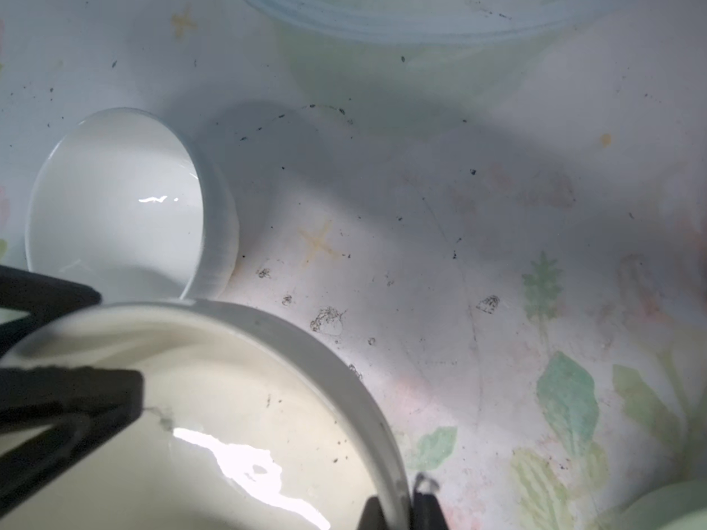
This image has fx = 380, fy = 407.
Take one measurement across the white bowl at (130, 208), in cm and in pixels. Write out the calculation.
Real size: about 11.8 cm
Edges: (40, 171), (236, 252)
Apparent size = sqrt((236 - 40)^2 + (252 - 171)^2) = 212 px
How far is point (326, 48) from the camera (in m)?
0.25
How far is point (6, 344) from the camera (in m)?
0.10
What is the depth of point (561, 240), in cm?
21.6
